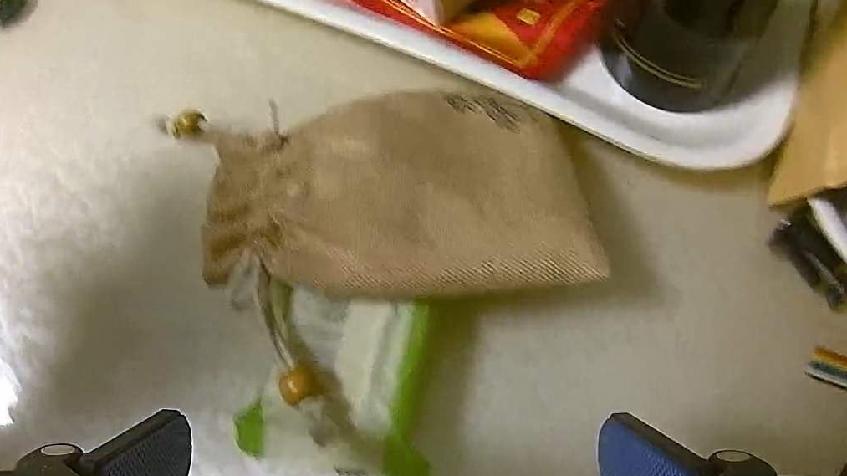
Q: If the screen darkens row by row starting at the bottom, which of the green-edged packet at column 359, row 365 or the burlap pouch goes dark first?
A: the green-edged packet
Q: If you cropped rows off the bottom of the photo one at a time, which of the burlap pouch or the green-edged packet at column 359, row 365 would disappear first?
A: the green-edged packet
